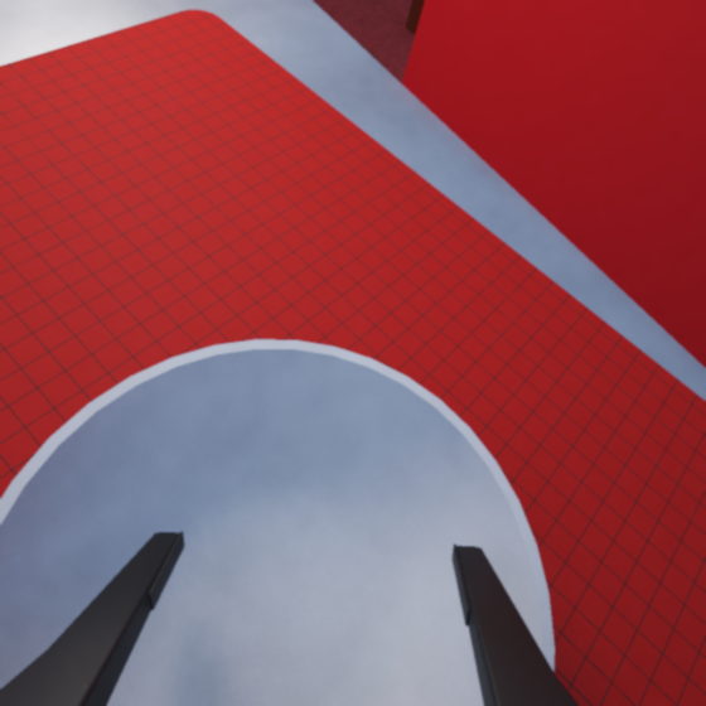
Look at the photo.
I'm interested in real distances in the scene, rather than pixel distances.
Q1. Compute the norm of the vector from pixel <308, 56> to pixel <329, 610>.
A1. 27.4 cm.

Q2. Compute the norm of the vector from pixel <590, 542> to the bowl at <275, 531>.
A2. 10.7 cm.

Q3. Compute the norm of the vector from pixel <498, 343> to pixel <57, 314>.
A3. 16.6 cm.

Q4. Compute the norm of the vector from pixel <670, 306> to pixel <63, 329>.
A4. 57.9 cm.

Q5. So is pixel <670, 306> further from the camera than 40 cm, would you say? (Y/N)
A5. Y.

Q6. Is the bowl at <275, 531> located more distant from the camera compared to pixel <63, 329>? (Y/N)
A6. N.

